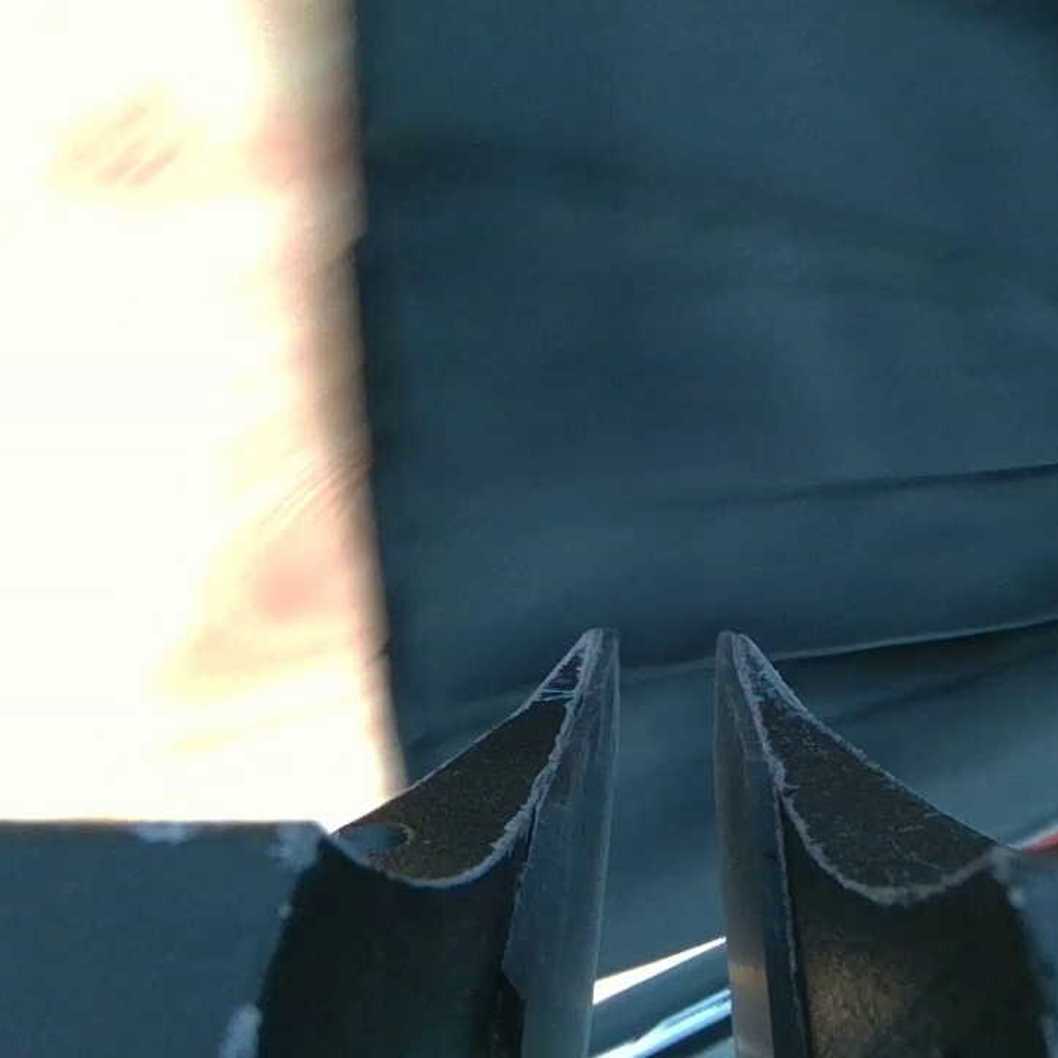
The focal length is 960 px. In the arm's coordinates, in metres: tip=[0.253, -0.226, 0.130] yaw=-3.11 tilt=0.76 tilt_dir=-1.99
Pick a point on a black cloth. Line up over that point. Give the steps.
Black cloth: pixel (992, 362)
Spot straight below the gripper: (490, 518)
Error right in the picture ≈ 0.173 m
Error up in the picture ≈ 0.044 m
Picture right, in the arm's axes = (cos(yaw), sin(yaw)) = (cos(-3.11), sin(-3.11)) = (-1.000, -0.032)
Picture up, in the arm's axes = (-sin(yaw), cos(yaw)) = (0.032, -1.000)
Move = error right · picture right + error up · picture up = 0.173 · (-1.000, -0.032) + 0.044 · (0.032, -1.000) = (-0.172, -0.050) m
Goal = tip + move = (0.253, -0.226) + (-0.172, -0.050) = (0.081, -0.276) m
Length of the move = √((-0.172)² + (-0.050)²) = 0.179 m
Already lined up (within 0.02 m)? 0.179 ≥ 0.02, so no
